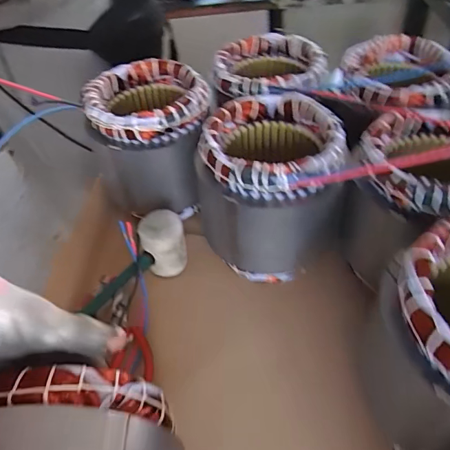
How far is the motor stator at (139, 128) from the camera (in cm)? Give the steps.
Edge pixels: (146, 59), (146, 213)
True size ≈ 19.5 cm
Size in pixels = 213 − 59 = 154 px
Focal length ≈ 410 px
Depth = focal length × true size / size in pixels = 410 × 19.5 / 154 = 51.9 cm
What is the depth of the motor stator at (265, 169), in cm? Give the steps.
Edge pixels: (272, 94), (272, 282)
True size ≈ 20.9 cm
Size in pixels = 282 − 94 = 188 px
Depth = focal length × true size / size in pixels = 410 × 20.9 / 188 = 45.6 cm
